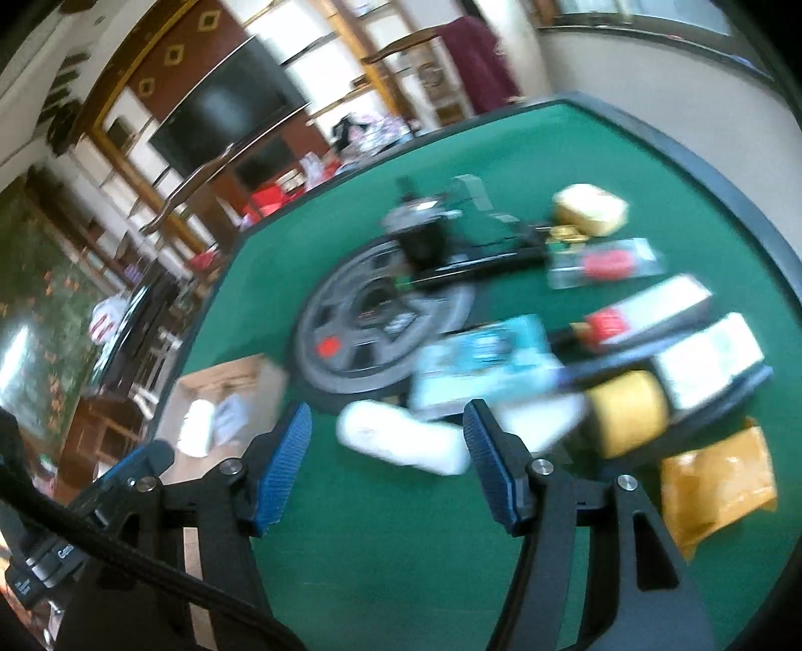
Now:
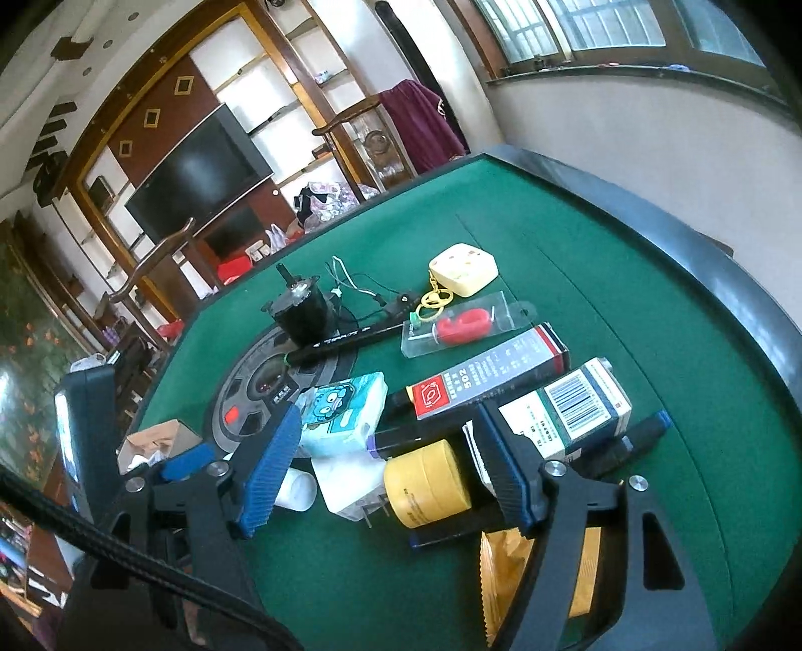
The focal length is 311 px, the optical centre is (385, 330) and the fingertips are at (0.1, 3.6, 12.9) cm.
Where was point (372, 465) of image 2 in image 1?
[559, 401]
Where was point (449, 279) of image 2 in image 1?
[581, 217]
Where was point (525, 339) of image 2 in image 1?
[677, 282]
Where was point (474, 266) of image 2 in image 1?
[606, 207]
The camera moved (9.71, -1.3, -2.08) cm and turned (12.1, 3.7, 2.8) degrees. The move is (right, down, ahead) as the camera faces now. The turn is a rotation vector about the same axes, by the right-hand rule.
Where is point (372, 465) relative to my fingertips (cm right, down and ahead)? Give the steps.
Match in image 1: (559, 401)
Lens distortion: too large to triangulate
Depth by eye ~ 16.0 cm
Right of the camera ~ -0.7 cm
Down from the camera ~ 7.5 cm
Offset = (right, down, depth) - fingertips = (-0.7, 7.5, 16.0) - (0.1, 3.6, 12.9) = (-0.8, 3.9, 3.1) cm
Between the fingers? no
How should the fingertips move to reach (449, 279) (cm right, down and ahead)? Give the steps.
Match in image 1: (581, 217)
Lens distortion: too large to triangulate
Depth by eye ~ 26.1 cm
Right of the camera ~ 5.5 cm
Down from the camera ~ -4.4 cm
Offset = (right, down, depth) - fingertips = (5.5, -4.4, 26.1) - (0.1, 3.6, 12.9) = (5.4, -8.0, 13.2) cm
Between the fingers? no
